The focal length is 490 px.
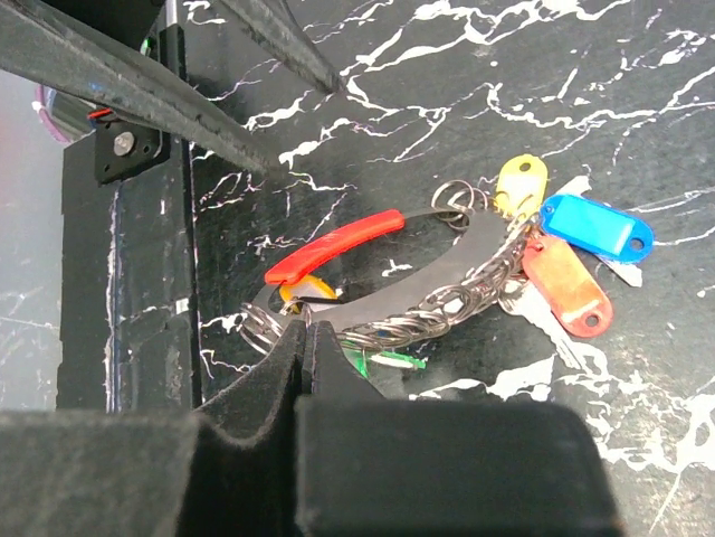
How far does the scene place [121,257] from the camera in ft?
1.131

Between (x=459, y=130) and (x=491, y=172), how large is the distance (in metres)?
0.032

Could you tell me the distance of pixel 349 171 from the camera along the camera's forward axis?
0.286 meters

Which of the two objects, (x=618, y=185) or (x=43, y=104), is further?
(x=43, y=104)

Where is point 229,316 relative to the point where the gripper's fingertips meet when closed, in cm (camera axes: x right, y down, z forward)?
(-6.3, 1.0, 14.3)

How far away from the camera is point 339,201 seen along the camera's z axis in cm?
28.3

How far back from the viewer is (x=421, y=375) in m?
0.240

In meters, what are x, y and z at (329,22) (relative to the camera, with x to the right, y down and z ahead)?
(-0.019, -0.163, 0.322)

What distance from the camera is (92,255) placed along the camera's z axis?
13.89 inches

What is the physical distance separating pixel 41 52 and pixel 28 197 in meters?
0.368

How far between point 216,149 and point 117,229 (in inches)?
10.65

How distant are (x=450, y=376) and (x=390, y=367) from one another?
0.098ft

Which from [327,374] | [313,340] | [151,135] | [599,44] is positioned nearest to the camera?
[327,374]

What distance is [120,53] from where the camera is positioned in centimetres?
12.1

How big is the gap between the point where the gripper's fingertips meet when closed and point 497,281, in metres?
0.083

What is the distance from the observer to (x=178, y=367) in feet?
0.986

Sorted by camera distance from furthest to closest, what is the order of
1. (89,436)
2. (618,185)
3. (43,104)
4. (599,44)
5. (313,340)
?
(43,104), (599,44), (618,185), (313,340), (89,436)

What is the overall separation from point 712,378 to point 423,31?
0.756ft

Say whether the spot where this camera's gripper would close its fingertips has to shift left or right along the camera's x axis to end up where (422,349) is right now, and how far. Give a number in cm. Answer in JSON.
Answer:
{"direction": "right", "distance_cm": 4.7}

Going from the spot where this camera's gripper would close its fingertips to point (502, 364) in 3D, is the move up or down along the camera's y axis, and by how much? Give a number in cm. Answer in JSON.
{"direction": "down", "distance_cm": 2.5}

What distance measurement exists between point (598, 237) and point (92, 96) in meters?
0.193

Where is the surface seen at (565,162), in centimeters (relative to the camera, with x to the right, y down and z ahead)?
(10.1, -5.1, 24.0)

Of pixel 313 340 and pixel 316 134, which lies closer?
pixel 313 340

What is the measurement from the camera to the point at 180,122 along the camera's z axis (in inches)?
4.65

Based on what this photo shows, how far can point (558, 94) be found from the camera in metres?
0.251

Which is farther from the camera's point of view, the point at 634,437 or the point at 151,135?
the point at 151,135

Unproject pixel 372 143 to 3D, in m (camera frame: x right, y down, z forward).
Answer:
(0.008, -0.073, 0.285)
